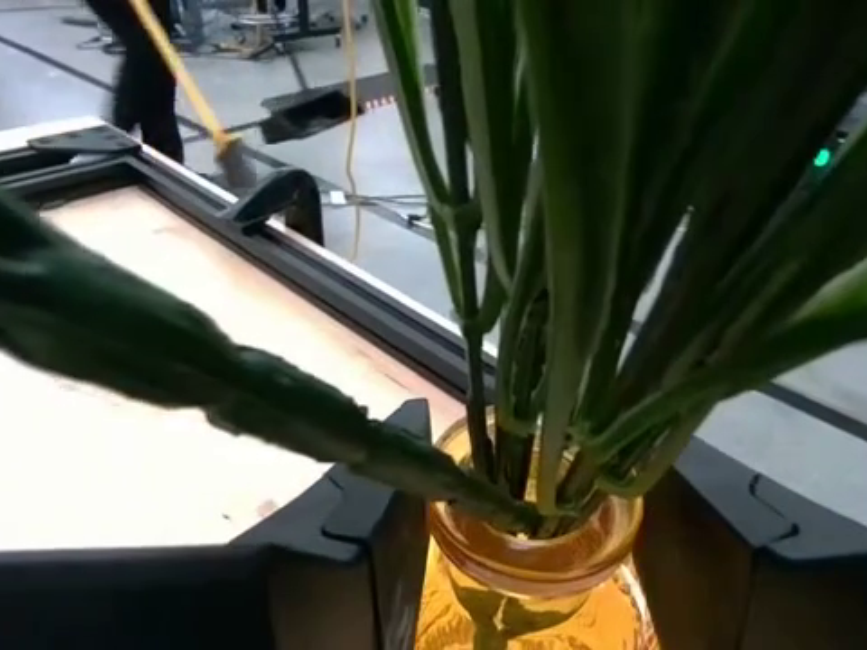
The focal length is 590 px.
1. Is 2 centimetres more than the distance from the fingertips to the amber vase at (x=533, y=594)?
no
